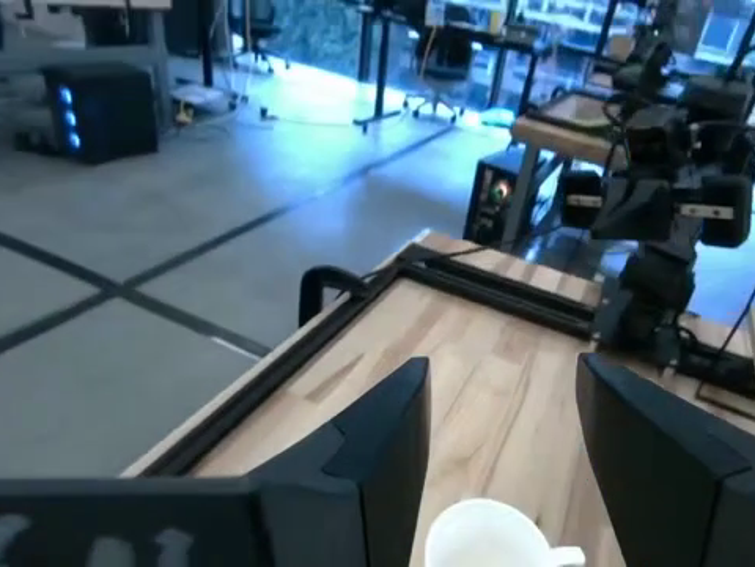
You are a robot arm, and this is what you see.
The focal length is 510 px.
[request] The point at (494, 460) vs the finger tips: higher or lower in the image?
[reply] The point at (494, 460) is lower in the image.
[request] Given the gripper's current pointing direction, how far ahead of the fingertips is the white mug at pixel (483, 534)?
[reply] 18.4 cm in the pointing direction.
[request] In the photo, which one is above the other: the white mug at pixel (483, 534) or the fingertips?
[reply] In the photo, the fingertips are above the white mug at pixel (483, 534).
